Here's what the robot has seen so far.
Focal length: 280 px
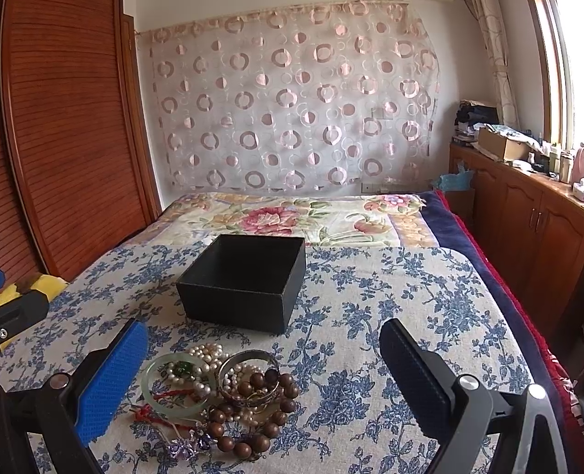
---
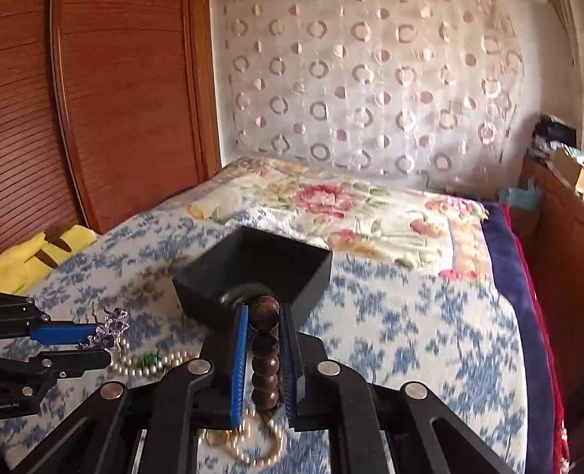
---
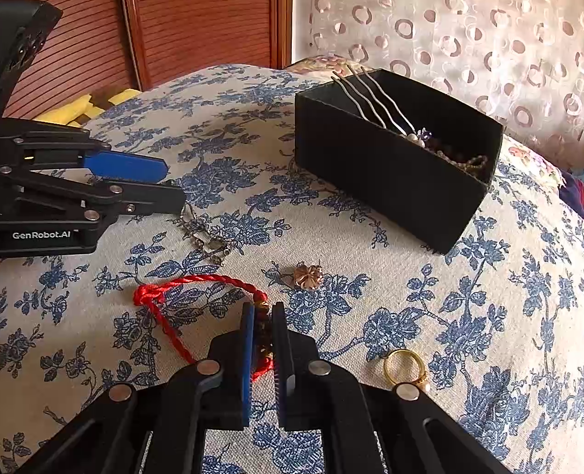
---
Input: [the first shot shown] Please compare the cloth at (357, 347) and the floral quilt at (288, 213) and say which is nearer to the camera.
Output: The cloth.
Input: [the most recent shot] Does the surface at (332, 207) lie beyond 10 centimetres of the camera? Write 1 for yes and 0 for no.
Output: 1
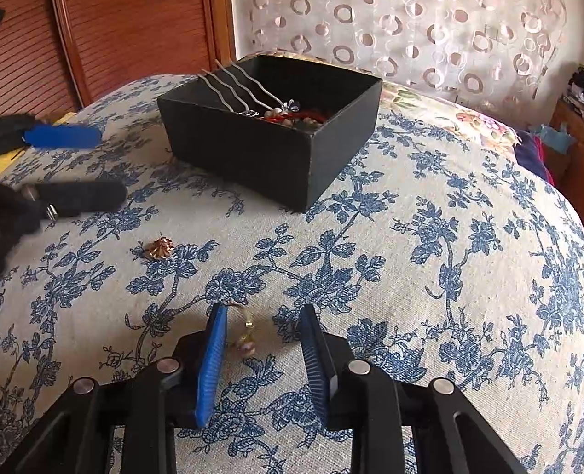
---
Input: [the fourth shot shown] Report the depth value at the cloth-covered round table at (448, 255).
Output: 15.8 centimetres.
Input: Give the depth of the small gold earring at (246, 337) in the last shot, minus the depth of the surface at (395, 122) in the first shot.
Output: -179.8 centimetres.
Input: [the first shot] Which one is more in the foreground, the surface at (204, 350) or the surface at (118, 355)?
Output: The surface at (118, 355).
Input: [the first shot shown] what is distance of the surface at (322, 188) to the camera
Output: 224.1 centimetres.
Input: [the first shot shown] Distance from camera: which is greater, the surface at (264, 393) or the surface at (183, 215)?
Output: The surface at (183, 215).
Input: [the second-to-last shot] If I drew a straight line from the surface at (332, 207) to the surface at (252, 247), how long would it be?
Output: 5.9 centimetres.
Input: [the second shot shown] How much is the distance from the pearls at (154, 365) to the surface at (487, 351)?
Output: 36.0 centimetres.
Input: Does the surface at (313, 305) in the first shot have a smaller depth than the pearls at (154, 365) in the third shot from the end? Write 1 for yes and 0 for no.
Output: 0
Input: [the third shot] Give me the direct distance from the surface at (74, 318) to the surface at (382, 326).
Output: 16.3 centimetres.
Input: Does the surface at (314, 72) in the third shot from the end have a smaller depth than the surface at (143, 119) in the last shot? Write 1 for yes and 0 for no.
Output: 0
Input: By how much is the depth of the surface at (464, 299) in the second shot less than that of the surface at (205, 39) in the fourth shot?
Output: 72.4 centimetres.
